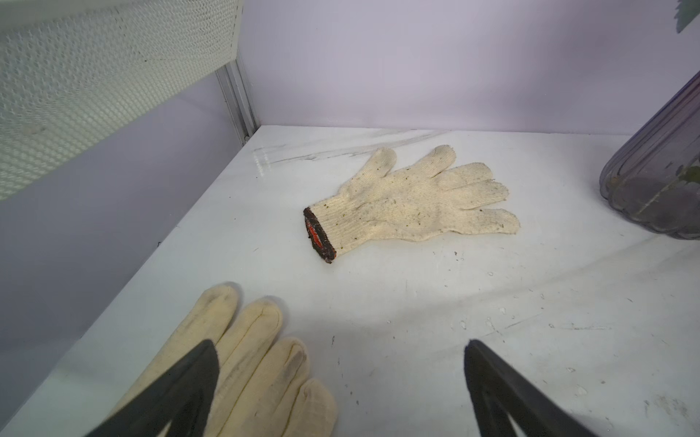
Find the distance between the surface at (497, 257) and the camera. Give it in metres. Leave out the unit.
0.216
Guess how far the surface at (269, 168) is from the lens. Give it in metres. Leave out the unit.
0.344
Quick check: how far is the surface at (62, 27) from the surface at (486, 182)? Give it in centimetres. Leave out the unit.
32.8
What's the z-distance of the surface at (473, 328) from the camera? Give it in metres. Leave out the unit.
0.178
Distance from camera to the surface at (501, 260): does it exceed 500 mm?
no
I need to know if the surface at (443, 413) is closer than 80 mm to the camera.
no
